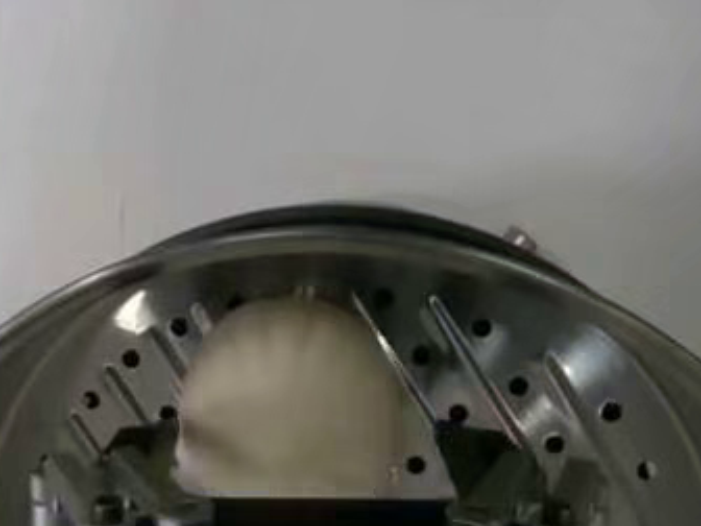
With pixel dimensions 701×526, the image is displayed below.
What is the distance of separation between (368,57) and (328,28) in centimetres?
2.7

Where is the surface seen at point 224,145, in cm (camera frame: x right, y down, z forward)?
(-7.1, -6.6, 38.4)

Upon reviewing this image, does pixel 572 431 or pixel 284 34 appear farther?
pixel 284 34

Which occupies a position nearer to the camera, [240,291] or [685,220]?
[240,291]

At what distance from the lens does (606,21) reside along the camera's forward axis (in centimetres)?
37.7

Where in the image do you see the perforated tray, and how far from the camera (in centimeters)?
(541, 408), 25.1 centimeters

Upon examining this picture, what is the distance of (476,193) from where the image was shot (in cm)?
38.6

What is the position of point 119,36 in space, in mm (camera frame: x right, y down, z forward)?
(-129, -126, 376)

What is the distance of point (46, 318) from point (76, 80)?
24.8 centimetres

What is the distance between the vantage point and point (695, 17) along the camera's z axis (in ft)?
1.237

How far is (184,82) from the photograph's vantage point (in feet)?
1.246

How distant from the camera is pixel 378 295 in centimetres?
24.6

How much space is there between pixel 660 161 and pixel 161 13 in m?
0.279

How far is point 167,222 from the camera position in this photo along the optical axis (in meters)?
0.390

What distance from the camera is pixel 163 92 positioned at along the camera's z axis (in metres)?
0.380

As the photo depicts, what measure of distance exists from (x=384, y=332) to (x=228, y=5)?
223mm

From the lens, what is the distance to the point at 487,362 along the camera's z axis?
24.9cm
